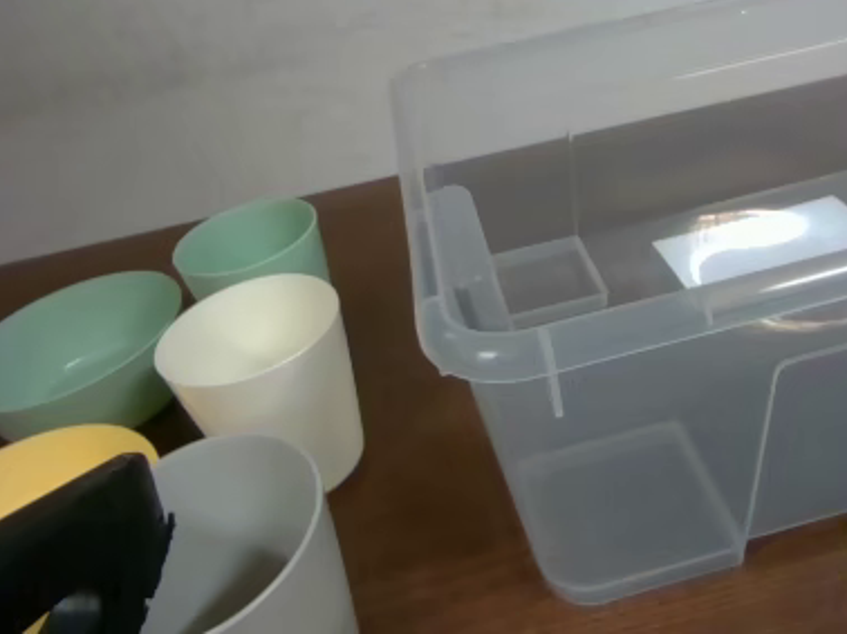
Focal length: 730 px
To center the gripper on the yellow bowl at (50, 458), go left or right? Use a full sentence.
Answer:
In this image, the yellow bowl at (50, 458) sits on the gripper's left.
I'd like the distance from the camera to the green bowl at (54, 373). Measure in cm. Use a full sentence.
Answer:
The green bowl at (54, 373) appears at a camera distance of 43.4cm.
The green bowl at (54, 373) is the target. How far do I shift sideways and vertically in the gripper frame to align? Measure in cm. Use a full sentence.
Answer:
In the end effector's frame, pointing the fingers straight at the green bowl at (54, 373) calls for a shift of 27.8cm to the left and 19.5cm down.
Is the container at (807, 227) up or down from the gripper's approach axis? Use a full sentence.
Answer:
For pointing at the container at (807, 227), the required vertical shift in gripper coordinates is down.
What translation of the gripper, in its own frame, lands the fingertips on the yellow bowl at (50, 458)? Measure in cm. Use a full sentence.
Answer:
The hand-frame displacement from the fingertips to the yellow bowl at (50, 458) is 20.4cm to the left, 15.5cm down and 16.8cm forward.
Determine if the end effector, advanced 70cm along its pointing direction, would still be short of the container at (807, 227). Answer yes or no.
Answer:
no
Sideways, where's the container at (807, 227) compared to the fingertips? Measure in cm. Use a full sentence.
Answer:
The sideways correction needed to align the end effector with the container at (807, 227) is 17.8cm to the right.
